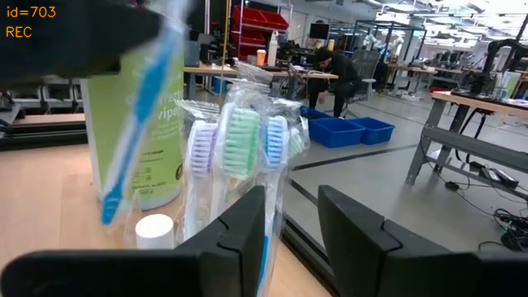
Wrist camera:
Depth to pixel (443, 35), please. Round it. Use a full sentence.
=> Pixel (443, 35) sits 16 ft from the camera.
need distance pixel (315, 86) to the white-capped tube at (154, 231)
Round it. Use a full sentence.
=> Taking depth into account, pixel (315, 86) and the white-capped tube at (154, 231) are 10 ft apart.
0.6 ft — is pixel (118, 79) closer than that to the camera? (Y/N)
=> N
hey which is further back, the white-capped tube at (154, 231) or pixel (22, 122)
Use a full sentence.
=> Of the white-capped tube at (154, 231) and pixel (22, 122), the one with the larger depth is pixel (22, 122).
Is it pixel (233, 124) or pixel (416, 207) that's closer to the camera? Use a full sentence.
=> Between pixel (233, 124) and pixel (416, 207), the one closer to the camera is pixel (233, 124).
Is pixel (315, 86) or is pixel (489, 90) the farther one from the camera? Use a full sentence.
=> From the camera's viewpoint, the farther of pixel (315, 86) and pixel (489, 90) is pixel (315, 86).
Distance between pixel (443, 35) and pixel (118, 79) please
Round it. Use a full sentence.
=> In the real scene, pixel (443, 35) and pixel (118, 79) are separated by 20 ft, point to point.
